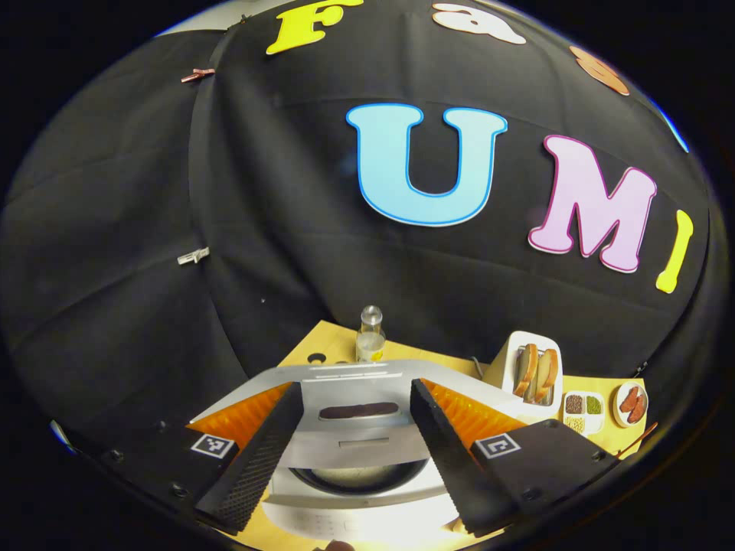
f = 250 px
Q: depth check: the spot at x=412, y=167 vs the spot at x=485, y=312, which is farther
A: The spot at x=485, y=312 sits farther back.
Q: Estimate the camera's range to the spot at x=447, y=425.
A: I'd estimate 3.5 inches.
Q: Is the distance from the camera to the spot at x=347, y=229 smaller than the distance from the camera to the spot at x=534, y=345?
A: no
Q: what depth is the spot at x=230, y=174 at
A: Its depth is about 21.3 inches.
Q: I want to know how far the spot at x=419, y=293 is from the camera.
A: Somewhere near 22.0 inches.
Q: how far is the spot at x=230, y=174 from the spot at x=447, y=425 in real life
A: They're about 28.5 inches apart.
